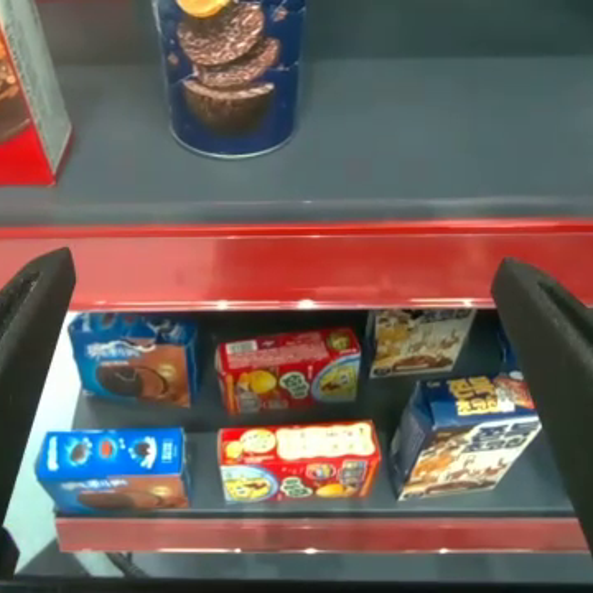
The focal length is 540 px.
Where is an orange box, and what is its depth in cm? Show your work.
Location: (315, 460)
Edge pixels: (221, 466), (379, 458)
Apparent size = √((379 − 221)² + (466 − 458)²) = 158 px
True size ≈ 15.4 cm
Distance from the camera = focal length × true size / apparent size = 540 × 15.4 / 158 = 52.6 cm
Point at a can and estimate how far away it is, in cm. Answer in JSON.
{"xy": [231, 40], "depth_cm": 23.8}
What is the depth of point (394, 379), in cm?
64.8
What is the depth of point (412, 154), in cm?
27.0
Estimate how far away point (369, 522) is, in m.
0.550
